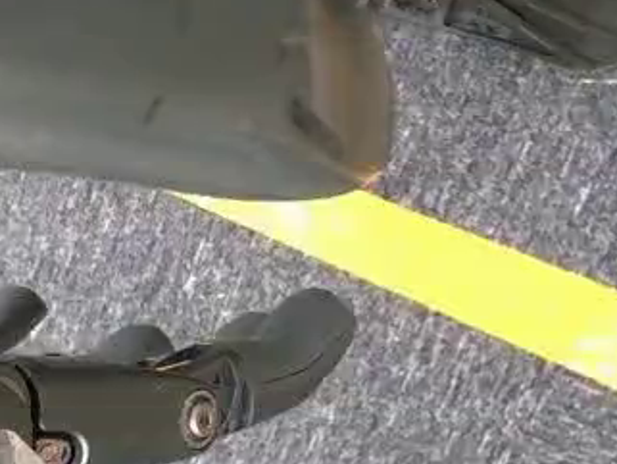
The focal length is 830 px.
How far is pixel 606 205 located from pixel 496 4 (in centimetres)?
13.7

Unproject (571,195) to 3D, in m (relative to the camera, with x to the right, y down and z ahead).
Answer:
(0.155, -0.022, 0.553)

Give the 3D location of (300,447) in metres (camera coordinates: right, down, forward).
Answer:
(-0.008, 0.157, 0.620)

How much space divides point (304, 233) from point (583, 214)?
17.7 centimetres

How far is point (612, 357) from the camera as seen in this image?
0.554m

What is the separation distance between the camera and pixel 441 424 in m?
0.589

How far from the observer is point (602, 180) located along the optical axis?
1.796ft

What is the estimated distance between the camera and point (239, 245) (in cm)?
62.5

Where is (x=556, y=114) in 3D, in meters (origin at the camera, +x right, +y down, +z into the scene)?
(0.146, -0.072, 0.552)

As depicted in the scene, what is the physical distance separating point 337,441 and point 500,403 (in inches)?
4.52

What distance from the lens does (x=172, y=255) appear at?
641 mm

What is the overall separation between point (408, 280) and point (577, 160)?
127 mm

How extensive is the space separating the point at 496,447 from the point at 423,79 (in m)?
0.244

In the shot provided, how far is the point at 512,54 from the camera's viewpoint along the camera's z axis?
0.556 meters

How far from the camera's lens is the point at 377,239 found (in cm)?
59.3

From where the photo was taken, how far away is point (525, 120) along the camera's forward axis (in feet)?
1.828

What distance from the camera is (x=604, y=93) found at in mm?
543

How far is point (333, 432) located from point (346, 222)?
0.150m
